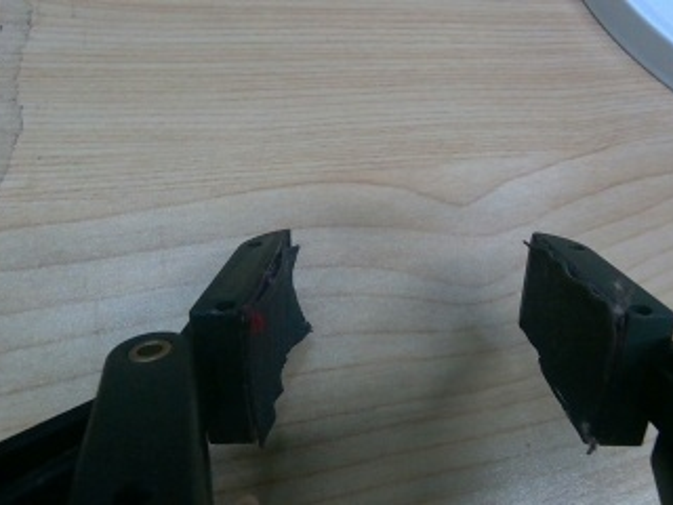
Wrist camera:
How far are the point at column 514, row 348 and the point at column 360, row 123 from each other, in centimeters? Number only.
7.8
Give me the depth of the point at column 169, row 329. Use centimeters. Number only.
10.9
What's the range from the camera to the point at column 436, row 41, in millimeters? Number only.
159
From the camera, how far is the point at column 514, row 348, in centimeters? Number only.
11.2
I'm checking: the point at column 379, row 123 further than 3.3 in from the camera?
yes
